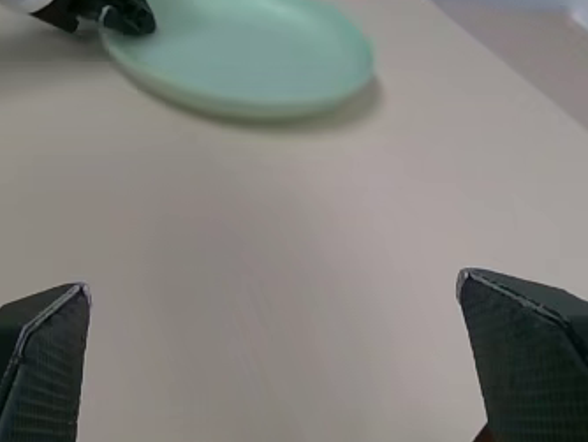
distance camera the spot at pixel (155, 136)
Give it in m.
0.41 m
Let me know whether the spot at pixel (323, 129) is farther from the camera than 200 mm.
Yes
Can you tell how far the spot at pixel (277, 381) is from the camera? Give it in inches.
11 in
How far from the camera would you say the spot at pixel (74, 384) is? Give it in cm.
9 cm
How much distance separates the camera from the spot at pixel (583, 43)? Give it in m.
0.77 m
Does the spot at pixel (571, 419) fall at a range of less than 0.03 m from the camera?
No
